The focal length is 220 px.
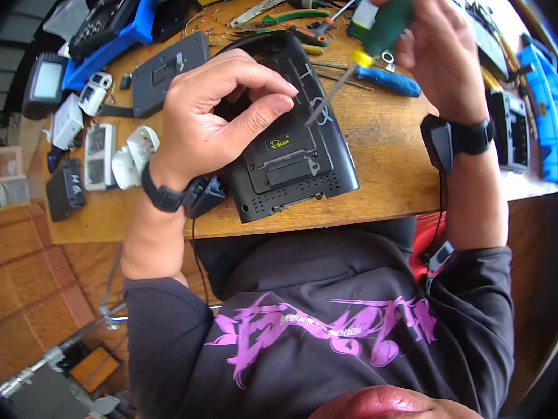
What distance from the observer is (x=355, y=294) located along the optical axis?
0.913 ft

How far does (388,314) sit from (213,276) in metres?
0.413

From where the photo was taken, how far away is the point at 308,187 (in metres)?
0.217

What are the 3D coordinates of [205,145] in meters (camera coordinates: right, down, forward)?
(-0.062, -0.054, 0.168)

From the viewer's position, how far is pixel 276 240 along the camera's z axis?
46.6 centimetres

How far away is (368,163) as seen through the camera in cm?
27.9

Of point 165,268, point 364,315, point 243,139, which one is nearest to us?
point 243,139

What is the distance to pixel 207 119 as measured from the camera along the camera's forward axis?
0.157m

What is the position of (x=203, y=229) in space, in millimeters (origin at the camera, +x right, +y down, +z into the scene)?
(-123, 33, 333)

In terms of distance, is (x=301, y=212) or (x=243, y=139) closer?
(x=243, y=139)

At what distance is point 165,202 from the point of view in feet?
0.696

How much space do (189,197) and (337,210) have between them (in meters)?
0.200

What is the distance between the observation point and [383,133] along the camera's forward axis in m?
0.267

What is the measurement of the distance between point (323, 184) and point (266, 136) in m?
0.074

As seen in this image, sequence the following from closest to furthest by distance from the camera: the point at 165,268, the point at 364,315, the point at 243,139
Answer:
the point at 243,139 < the point at 364,315 < the point at 165,268

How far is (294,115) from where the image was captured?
0.197 m

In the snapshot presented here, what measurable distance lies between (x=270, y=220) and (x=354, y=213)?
0.123m

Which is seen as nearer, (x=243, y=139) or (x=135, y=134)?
(x=243, y=139)

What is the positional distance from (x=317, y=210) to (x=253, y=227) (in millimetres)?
98

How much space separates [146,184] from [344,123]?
0.265 meters

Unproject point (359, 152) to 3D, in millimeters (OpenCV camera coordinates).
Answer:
(113, -80, 278)

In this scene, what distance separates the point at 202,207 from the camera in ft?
0.841
